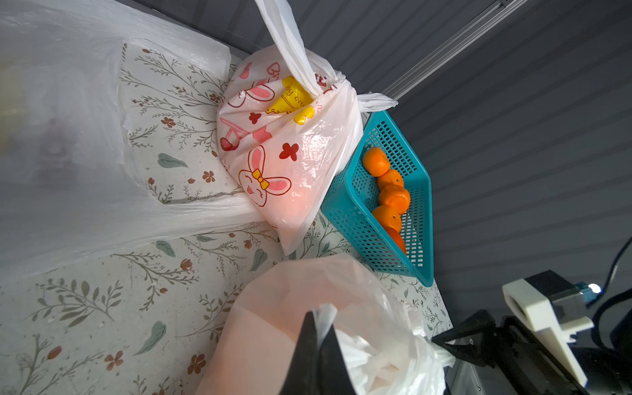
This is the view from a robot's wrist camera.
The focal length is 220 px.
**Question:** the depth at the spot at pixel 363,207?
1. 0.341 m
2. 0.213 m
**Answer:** 1

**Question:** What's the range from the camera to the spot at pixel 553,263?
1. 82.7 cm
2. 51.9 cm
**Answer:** 2

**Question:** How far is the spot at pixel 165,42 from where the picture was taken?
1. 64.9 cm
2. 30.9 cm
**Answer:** 2

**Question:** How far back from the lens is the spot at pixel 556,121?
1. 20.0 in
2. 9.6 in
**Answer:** 1

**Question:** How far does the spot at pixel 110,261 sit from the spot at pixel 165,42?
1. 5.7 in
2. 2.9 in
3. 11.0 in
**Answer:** 3

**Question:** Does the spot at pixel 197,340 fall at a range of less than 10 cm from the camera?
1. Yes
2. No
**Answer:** 2

